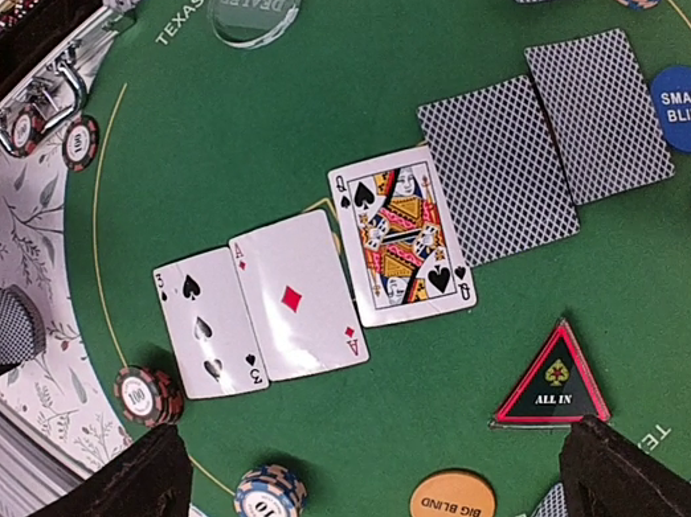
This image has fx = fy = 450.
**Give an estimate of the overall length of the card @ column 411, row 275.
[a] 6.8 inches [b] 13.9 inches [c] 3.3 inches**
[c] 3.3 inches

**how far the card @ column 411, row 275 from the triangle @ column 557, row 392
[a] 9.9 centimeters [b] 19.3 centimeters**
[a] 9.9 centimeters

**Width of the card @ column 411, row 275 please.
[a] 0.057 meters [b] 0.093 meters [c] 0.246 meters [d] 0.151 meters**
[a] 0.057 meters

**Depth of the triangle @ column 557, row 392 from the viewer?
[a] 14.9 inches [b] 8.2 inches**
[b] 8.2 inches

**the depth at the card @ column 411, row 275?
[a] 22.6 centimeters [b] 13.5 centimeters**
[a] 22.6 centimeters

